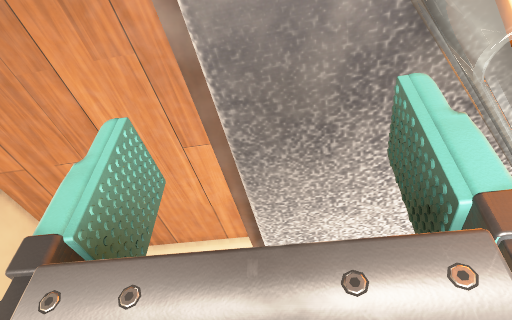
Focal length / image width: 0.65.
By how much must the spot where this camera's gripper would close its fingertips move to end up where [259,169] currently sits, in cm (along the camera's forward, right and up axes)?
(17.2, 0.0, -1.8)

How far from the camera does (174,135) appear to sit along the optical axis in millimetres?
1261

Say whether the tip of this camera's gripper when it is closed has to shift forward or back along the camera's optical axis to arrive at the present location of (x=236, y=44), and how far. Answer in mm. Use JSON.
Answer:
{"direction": "forward", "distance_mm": 86}

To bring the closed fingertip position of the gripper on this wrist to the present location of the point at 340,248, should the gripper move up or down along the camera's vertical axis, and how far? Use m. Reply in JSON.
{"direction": "down", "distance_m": 0.026}

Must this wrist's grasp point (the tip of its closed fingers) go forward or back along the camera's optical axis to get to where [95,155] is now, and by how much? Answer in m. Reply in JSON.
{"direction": "back", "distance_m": 0.020}

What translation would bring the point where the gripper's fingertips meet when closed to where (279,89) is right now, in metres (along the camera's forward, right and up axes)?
(0.110, 0.014, 0.041)

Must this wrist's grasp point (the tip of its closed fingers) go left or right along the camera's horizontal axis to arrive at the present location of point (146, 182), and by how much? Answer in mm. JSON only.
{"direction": "left", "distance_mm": 46}

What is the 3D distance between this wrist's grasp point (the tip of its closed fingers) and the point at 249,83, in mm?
117

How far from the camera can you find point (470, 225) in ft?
0.25

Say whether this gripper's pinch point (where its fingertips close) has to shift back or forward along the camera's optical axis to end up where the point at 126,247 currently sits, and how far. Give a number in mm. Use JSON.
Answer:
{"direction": "back", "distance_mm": 19}

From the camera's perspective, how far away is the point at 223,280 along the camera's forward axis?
6.5 centimetres

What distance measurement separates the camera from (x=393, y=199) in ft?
1.09

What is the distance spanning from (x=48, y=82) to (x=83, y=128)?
7.94 inches

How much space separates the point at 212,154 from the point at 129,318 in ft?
4.19

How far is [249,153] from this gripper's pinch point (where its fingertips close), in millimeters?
158

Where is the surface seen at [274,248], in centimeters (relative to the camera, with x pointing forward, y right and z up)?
(6.8, 0.4, -1.8)

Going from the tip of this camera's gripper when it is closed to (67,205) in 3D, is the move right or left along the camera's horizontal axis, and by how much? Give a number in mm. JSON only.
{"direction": "left", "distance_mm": 57}

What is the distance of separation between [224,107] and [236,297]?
204 mm

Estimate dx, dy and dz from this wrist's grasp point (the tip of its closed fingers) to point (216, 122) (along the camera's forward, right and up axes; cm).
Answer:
(19.8, -4.2, 2.7)

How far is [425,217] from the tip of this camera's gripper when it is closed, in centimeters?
6.3
